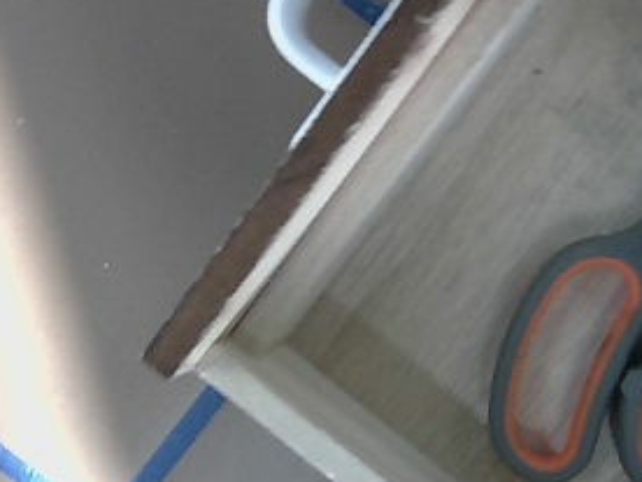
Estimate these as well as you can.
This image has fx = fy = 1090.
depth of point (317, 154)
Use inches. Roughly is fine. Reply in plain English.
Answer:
Depth: 10 inches.
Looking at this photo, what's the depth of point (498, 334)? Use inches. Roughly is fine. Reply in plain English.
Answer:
Roughly 12 inches.
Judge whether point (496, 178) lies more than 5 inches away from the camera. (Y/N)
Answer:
Y
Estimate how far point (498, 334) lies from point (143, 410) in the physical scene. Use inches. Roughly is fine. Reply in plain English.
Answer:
roughly 7 inches
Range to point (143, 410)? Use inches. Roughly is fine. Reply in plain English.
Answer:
That's 18 inches.
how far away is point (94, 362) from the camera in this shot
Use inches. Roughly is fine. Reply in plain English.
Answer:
18 inches.
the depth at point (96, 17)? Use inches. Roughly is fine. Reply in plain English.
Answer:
The depth is 17 inches.
